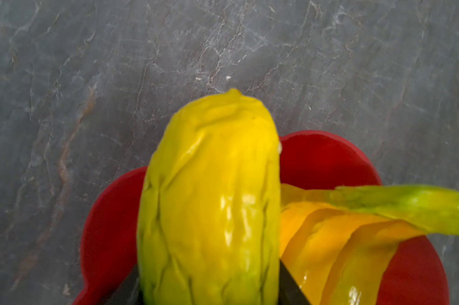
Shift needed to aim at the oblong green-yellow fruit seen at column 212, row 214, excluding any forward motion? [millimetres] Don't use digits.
right three millimetres, up forty-three millimetres
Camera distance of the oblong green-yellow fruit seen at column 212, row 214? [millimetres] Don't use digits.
sixty-one millimetres
